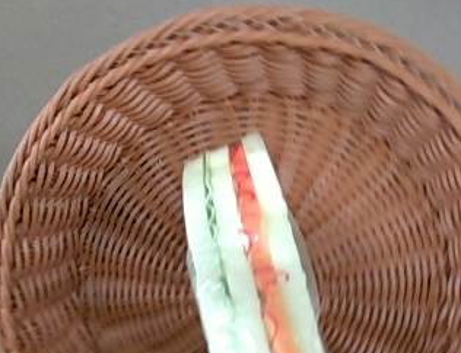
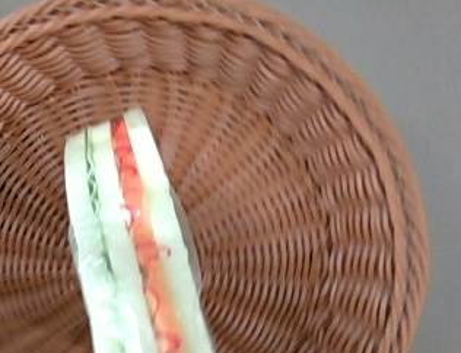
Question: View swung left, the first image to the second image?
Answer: No

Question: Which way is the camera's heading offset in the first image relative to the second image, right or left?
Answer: Left

